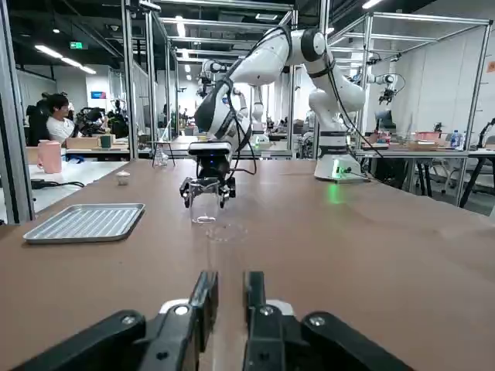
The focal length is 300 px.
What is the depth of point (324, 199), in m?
0.966
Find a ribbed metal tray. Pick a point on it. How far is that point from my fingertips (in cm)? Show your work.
Where the fingertips would meet: at (233, 287), depth ≈ 15.6 cm
Ribbed metal tray: at (98, 222), depth ≈ 70.6 cm
Forward = object depth − fingertip depth = 70.6 − 15.6 = 55.0 cm
Right of the fingertips ≈ -34.7 cm
Down from the fingertips ≈ 2.6 cm
Straight-line distance = √(forward² + right² + down²) = √(55.0² + (-34.7)² + 2.6²) = 65.1 cm
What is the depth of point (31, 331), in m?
0.344
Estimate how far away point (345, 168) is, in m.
1.280
